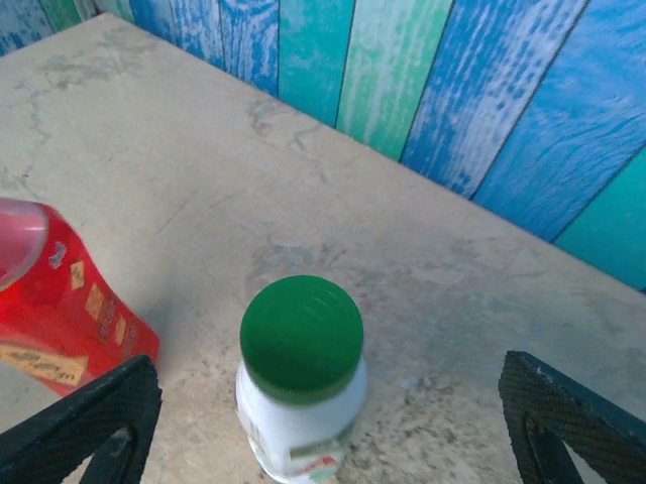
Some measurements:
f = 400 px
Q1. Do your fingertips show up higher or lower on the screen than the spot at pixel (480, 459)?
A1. higher

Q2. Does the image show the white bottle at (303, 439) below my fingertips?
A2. yes

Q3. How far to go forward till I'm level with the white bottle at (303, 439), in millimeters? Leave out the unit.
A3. 35

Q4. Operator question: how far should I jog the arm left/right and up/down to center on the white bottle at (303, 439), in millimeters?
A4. left by 10; down by 74

